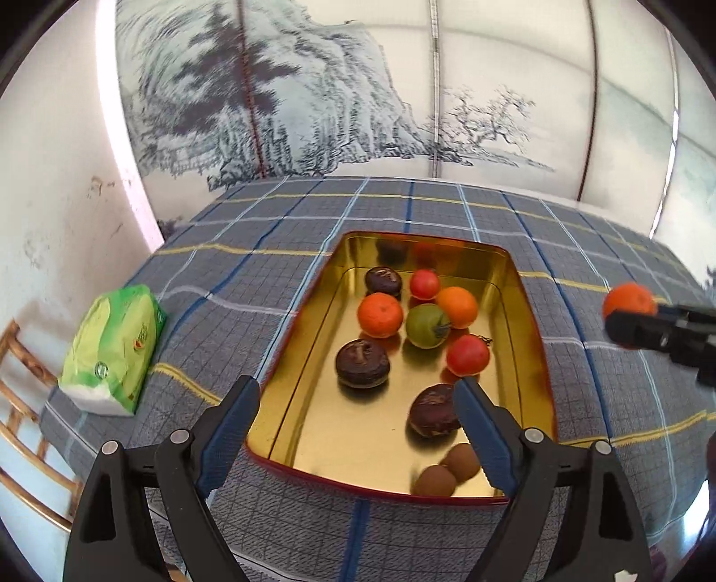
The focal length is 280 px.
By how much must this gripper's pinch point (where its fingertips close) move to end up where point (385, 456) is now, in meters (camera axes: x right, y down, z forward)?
(0.020, 0.066, 0.032)

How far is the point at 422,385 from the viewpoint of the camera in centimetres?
20.2

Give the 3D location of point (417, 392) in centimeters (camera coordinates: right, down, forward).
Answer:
(4.6, 6.7, 19.8)

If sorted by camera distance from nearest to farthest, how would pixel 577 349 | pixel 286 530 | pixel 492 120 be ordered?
pixel 286 530 → pixel 577 349 → pixel 492 120

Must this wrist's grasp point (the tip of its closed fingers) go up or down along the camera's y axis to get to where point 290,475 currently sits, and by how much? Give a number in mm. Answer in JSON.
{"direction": "down", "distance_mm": 51}

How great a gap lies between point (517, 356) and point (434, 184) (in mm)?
464

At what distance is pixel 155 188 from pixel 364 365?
99.2cm

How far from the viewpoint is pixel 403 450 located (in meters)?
0.17

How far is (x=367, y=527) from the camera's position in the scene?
127 millimetres

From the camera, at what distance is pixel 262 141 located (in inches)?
25.41

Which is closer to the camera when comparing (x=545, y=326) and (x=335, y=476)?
(x=335, y=476)

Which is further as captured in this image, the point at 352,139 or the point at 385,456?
the point at 352,139

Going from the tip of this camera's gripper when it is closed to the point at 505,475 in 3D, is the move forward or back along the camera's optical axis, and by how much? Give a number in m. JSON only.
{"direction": "back", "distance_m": 0.071}

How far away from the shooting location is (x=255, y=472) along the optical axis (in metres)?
0.15

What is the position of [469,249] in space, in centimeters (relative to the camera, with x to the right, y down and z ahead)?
(11.7, -5.7, 26.5)

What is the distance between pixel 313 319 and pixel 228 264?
0.638 feet

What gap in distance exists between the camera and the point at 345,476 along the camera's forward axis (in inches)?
6.05

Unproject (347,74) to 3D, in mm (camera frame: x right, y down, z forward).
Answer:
(-21, -583, 518)

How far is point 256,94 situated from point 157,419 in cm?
76.5

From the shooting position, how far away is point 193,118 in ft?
1.86

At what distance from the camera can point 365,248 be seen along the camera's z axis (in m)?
0.29

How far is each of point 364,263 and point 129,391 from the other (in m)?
0.28

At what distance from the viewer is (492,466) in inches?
2.66

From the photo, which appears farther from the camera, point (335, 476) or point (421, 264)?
point (421, 264)

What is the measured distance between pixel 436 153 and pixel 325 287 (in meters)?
0.63

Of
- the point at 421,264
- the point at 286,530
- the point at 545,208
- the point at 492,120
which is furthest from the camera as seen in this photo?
the point at 492,120

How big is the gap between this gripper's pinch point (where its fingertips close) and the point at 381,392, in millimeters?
79
